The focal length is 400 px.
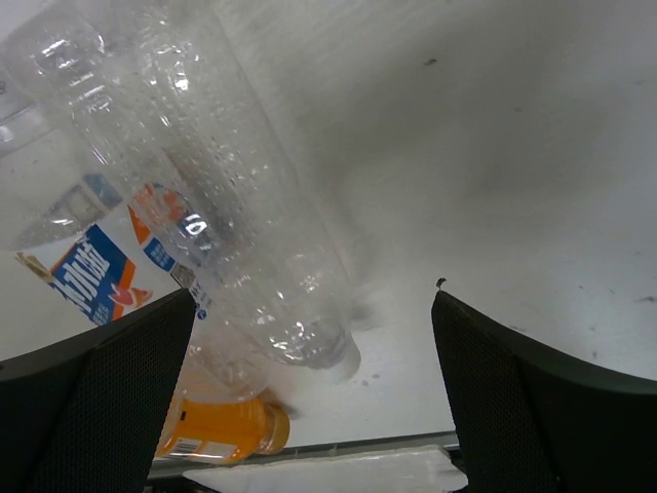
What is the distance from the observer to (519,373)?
0.08 metres

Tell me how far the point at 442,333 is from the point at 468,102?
9.0 cm

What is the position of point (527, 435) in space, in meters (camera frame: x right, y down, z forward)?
(0.040, 0.037, 0.080)

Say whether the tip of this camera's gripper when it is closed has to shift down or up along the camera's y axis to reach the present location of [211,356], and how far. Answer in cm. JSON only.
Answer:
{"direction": "down", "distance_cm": 3.8}

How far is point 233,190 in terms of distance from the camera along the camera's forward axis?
20.4 cm

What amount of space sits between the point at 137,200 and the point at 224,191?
48 millimetres

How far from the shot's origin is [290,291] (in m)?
0.26

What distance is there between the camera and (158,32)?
0.506ft

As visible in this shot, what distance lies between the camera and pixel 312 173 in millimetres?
190

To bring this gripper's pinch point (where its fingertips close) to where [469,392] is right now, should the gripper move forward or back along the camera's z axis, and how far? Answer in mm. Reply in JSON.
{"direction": "back", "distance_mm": 39}

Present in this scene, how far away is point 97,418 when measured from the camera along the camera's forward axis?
0.289 feet

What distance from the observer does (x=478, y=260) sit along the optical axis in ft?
0.70

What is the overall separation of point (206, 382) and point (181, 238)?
8.3 centimetres

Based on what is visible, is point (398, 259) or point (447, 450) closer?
point (398, 259)

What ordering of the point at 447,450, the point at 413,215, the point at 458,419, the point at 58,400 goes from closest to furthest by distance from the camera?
the point at 58,400
the point at 458,419
the point at 413,215
the point at 447,450

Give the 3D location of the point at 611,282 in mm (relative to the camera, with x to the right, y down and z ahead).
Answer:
(150, 16, 212)

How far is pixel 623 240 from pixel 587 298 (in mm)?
44

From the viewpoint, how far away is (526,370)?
0.08 metres

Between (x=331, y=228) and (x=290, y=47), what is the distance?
3.57 inches

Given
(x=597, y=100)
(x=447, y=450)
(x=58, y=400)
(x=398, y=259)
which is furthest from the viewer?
(x=447, y=450)

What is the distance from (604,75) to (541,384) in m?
0.13

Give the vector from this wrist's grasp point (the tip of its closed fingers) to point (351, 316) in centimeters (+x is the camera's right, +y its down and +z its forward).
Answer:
(2.1, 2.5, 11.5)

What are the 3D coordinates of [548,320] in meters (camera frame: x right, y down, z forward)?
(0.132, 0.041, 0.240)

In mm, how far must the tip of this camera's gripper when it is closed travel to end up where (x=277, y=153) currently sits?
74

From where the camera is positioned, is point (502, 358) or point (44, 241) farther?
point (44, 241)

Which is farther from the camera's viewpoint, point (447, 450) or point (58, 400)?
point (447, 450)

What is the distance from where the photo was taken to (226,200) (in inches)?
8.26
